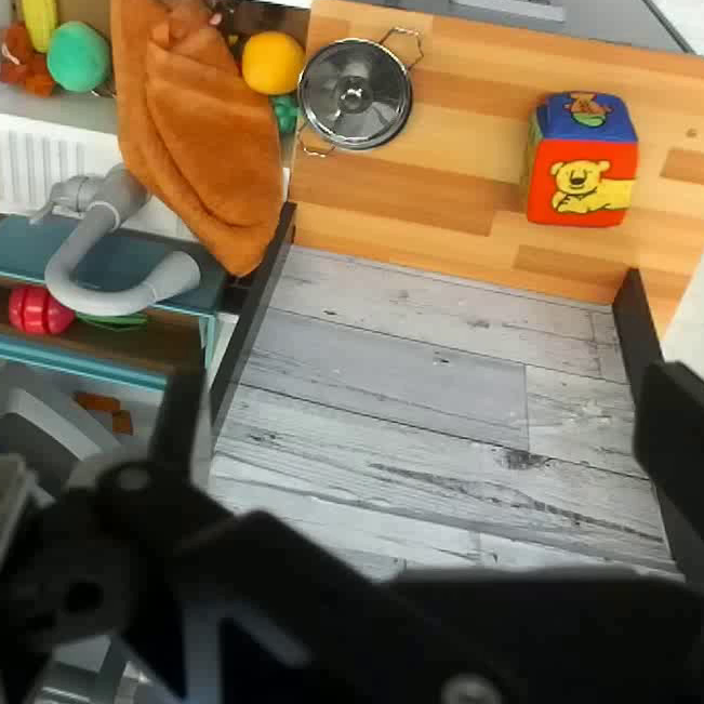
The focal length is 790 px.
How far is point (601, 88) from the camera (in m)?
0.684
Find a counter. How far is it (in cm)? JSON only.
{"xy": [443, 109], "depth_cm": 72.5}
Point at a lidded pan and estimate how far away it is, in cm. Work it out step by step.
Pixel: (356, 92)
Opposite edges: (295, 94), (412, 94)
Size in pixels = 412 - 295 = 117 px
Real size ≈ 10.4 cm
Depth = focal length · real size / size in pixels = 790 · 10.4 / 117 = 70.2 cm
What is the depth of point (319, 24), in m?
0.707
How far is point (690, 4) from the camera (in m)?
1.112
